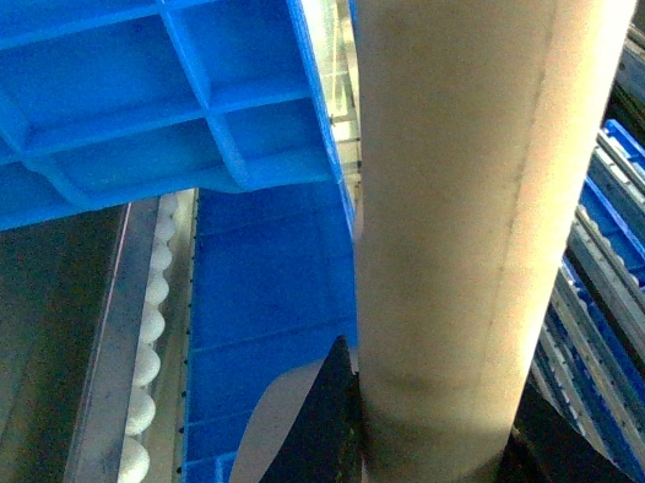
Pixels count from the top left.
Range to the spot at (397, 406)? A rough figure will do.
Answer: I'd say 7 cm.
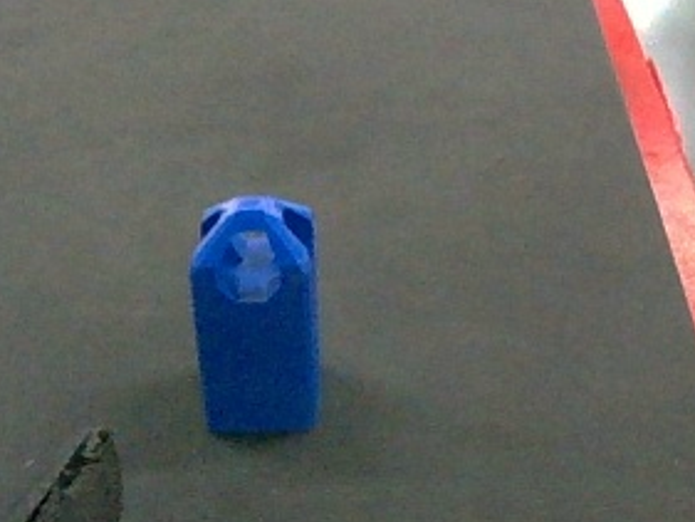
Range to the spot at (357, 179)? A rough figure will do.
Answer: I'd say 61 cm.
